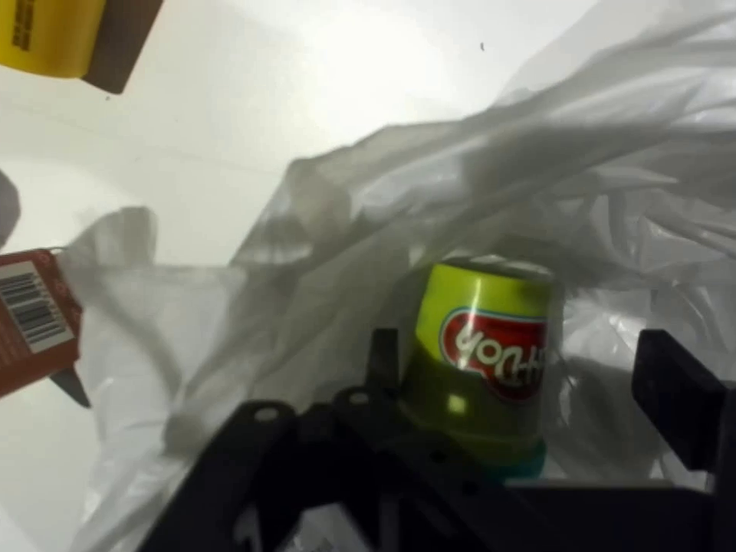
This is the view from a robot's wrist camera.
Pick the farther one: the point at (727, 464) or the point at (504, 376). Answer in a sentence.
It's the point at (504, 376).
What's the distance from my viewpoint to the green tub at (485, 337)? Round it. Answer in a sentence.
I'd estimate 14 centimetres.
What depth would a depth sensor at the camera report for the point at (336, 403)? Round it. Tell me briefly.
12 centimetres.
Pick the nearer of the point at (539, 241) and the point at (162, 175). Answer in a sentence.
The point at (539, 241) is closest.
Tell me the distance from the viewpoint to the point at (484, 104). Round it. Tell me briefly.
17 centimetres or so.
